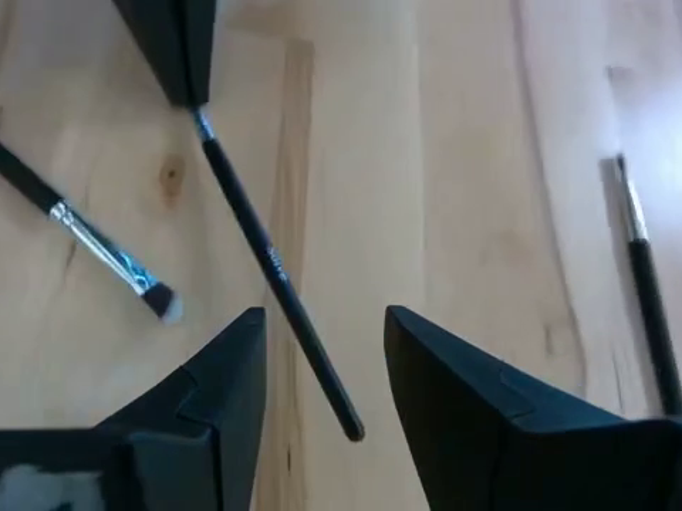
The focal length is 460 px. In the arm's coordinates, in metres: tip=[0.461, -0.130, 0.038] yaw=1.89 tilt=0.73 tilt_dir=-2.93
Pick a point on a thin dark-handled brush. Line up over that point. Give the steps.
Thin dark-handled brush: pixel (638, 239)
Where the gripper would land: (310, 354)
Offset right in the image ≈ 0.127 m
Offset up in the image ≈ 0.046 m
Image right, in the arm's axes = (cos(yaw), sin(yaw)) = (cos(1.89), sin(1.89)) = (-0.314, 0.949)
Image up, in the arm's axes = (-sin(yaw), cos(yaw)) = (-0.949, -0.314)
Move = offset right · image right + offset up · image up = 0.127 · (-0.314, 0.949) + 0.046 · (-0.949, -0.314) = (-0.084, 0.106) m
Target = tip + move = (0.461, -0.130) + (-0.084, 0.106) = (0.377, -0.024) m
Distance to move = √((-0.084)² + 0.106²) = 0.135 m
Already lined up (within 0.02 m)? 0.135 ≥ 0.02, so no
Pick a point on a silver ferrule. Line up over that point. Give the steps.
Silver ferrule: pixel (104, 249)
Where the gripper would land: (310, 354)
Offset right in the image ≈ -0.068 m
Offset up in the image ≈ 0.031 m
Image right, in the arm's axes = (cos(yaw), sin(yaw)) = (cos(1.89), sin(1.89)) = (-0.314, 0.949)
Image up, in the arm's axes = (-sin(yaw), cos(yaw)) = (-0.949, -0.314)
Move = offset right · image right + offset up · image up = -0.068 · (-0.314, 0.949) + 0.031 · (-0.949, -0.314) = (-0.008, -0.074) m
Target = tip + move = (0.461, -0.130) + (-0.008, -0.074) = (0.453, -0.204) m
Distance to move = √((-0.008)² + (-0.074)²) = 0.074 m
Already lined up (within 0.02 m)? 0.074 ≥ 0.02, so no
